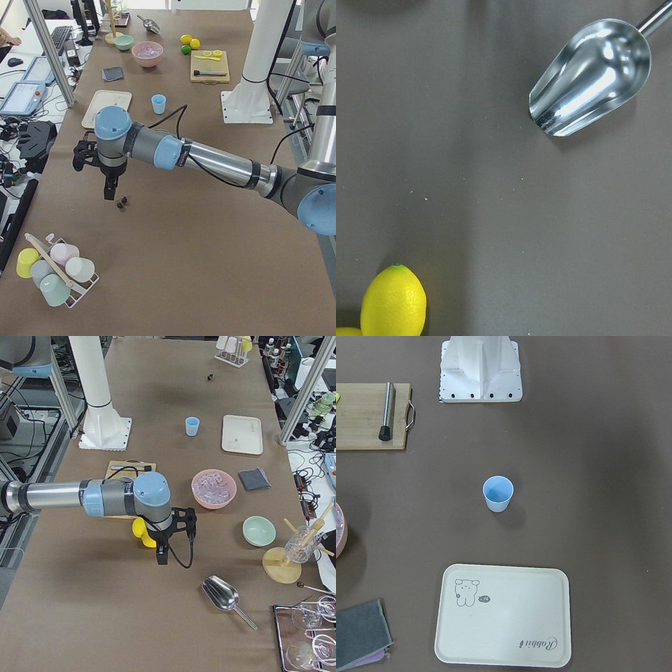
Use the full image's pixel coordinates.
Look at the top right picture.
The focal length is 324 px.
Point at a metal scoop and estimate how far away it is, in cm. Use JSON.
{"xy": [592, 77], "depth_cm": 38.0}
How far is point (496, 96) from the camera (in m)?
0.400
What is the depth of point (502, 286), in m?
0.380
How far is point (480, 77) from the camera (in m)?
0.402
